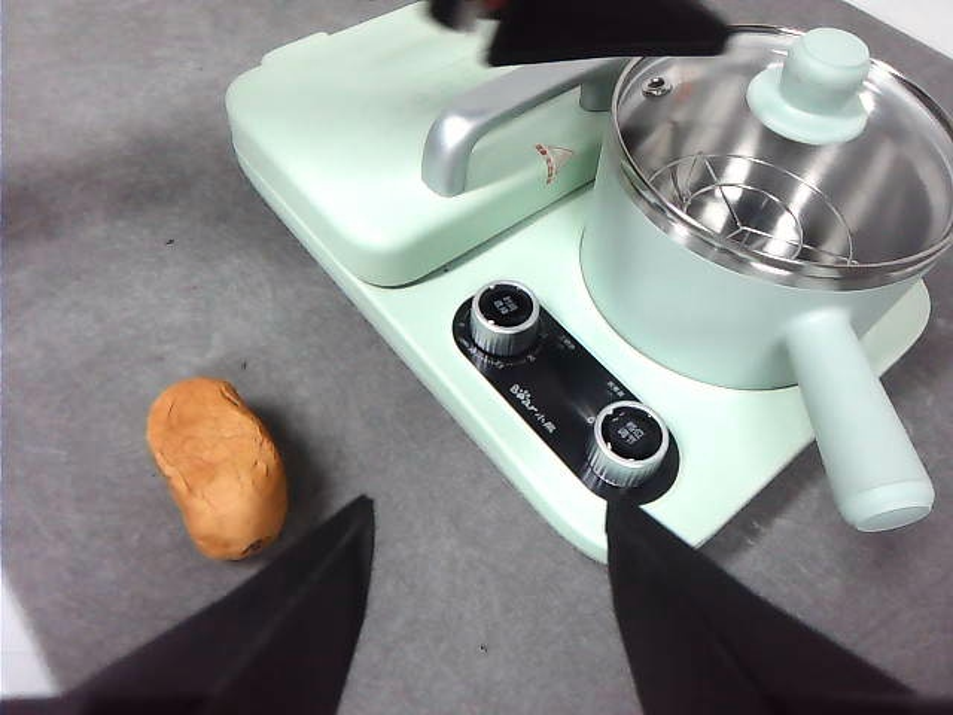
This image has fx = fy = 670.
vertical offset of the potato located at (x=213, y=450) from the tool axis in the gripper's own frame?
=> down 80 millimetres
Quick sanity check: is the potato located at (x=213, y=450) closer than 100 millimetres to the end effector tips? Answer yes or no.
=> no
